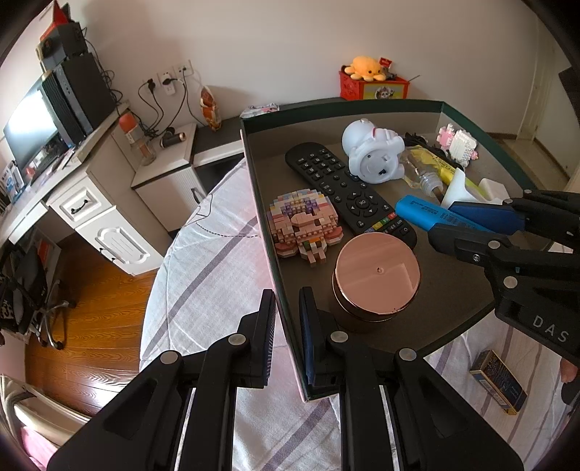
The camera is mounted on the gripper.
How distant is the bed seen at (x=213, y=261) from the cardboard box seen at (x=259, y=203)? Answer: 73 millimetres
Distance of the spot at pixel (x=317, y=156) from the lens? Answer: 204 millimetres
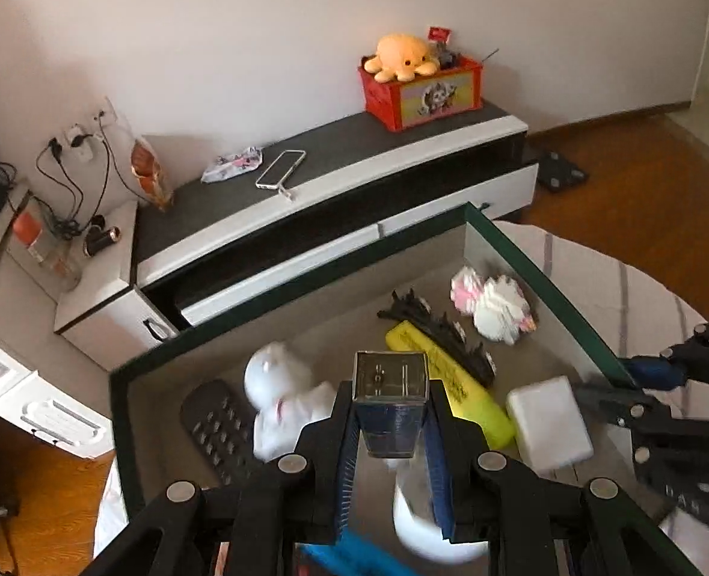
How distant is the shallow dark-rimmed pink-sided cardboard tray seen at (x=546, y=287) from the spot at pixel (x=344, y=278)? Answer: 125 millimetres
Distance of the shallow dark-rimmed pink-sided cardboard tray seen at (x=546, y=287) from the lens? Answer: 193 millimetres
